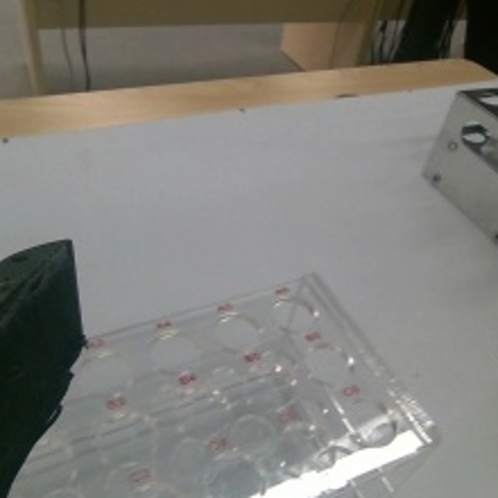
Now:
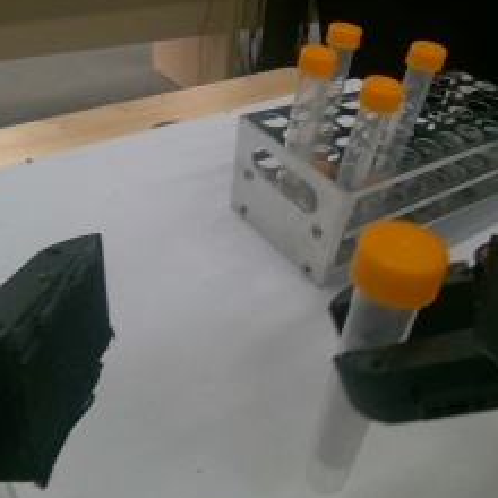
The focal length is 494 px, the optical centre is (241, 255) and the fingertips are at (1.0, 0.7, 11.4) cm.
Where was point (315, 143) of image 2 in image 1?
out of view
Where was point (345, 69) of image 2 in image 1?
out of view
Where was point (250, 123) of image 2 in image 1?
[468, 98]
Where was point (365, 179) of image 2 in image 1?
out of view
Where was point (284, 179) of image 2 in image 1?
[488, 154]
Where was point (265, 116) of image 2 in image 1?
[482, 94]
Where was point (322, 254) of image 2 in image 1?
out of view
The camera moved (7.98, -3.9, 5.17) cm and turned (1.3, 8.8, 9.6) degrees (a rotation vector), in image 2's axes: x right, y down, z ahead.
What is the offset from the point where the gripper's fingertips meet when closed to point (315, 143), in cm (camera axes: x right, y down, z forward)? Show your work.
In image 1: out of view, so can't triangulate
Depth by eye ~ 30.3 cm
Right of the camera = (x - centre x) * depth / focal length = (315 - 241) * 30.3 / 494 = 4.5 cm
Down from the camera = (y - centre y) * depth / focal length = (143 - 255) * 30.3 / 494 = -6.9 cm
From the fingertips = (right, down, depth) - fingertips = (4.5, -6.9, 30.3) - (1.0, 0.7, 11.4) = (3.5, -7.6, 18.9) cm
Between the fingers? no
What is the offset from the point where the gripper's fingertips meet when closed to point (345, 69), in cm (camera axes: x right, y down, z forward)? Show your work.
In image 1: out of view, so can't triangulate
Depth by eye ~ 32.4 cm
Right of the camera = (x - centre x) * depth / focal length = (345 - 241) * 32.4 / 494 = 6.8 cm
Down from the camera = (y - centre y) * depth / focal length = (69 - 255) * 32.4 / 494 = -12.2 cm
From the fingertips = (right, down, depth) - fingertips = (6.8, -12.2, 32.4) - (1.0, 0.7, 11.4) = (5.8, -12.9, 21.0) cm
Between the fingers? no
